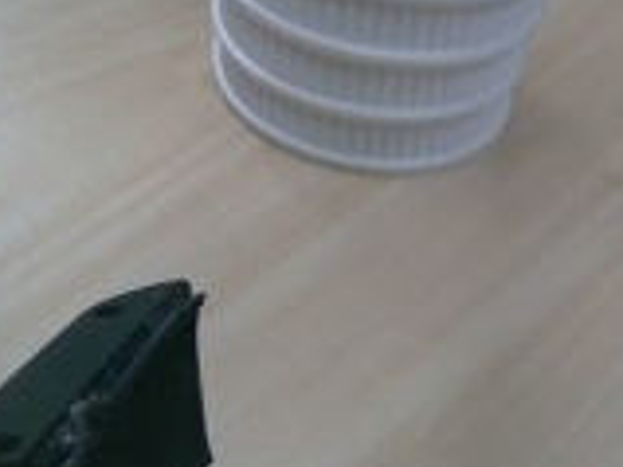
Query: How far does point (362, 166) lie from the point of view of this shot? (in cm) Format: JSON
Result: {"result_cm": 20.1}
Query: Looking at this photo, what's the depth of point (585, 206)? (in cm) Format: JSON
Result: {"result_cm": 20.3}
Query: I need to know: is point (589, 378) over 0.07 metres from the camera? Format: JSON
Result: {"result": true}
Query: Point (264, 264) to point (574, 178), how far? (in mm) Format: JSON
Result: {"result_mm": 83}
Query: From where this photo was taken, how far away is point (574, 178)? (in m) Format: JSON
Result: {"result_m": 0.209}
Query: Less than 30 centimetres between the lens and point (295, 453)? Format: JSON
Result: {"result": true}
